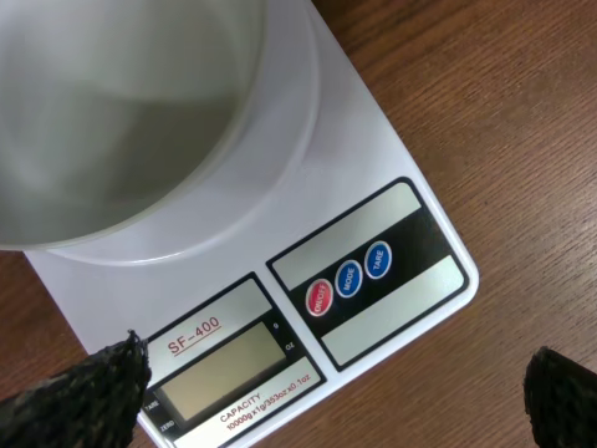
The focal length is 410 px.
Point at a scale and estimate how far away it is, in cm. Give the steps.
Location: (284, 275)
Edge pixels: (82, 342), (396, 135)
Size in pixels = sqrt((396 - 82)^2 + (342 - 135)^2) = 376 px
Physical size ≈ 15.2 cm
Distance from the camera = focal length * physical size / size in pixels = 410 * 15.2 / 376 = 16.6 cm
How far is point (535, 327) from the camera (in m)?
0.189
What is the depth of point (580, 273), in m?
0.191
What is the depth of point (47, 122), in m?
0.144
